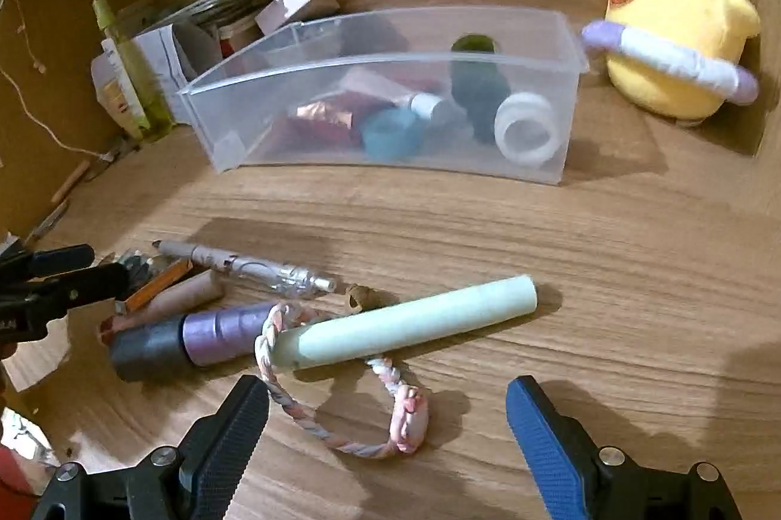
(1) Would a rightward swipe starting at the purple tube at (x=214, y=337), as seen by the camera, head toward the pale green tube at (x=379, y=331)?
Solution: yes
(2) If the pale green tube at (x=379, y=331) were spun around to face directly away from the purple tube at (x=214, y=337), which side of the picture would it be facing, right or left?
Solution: right
